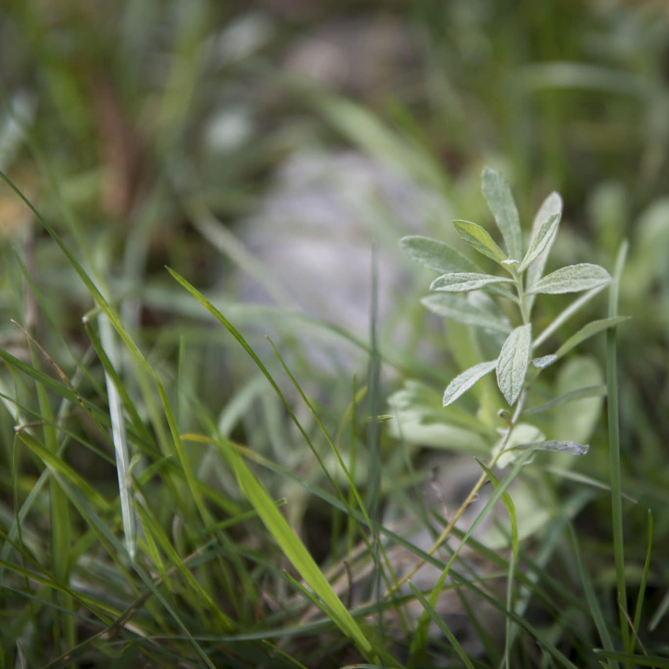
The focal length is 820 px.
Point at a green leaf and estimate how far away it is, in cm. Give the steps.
Pixel: (536, 226)
Edges: (529, 298), (554, 190)
Span in the image = sqrt((554 - 529)^2 + (298 - 190)^2) = 111 px
Actual span ≈ 2.6 cm
Depth = focal length * actual span / span in the image = 820 * 2.6 / 111 = 19.2 cm
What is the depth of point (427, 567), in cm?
23.8
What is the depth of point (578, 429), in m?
0.229
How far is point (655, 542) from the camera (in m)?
0.247
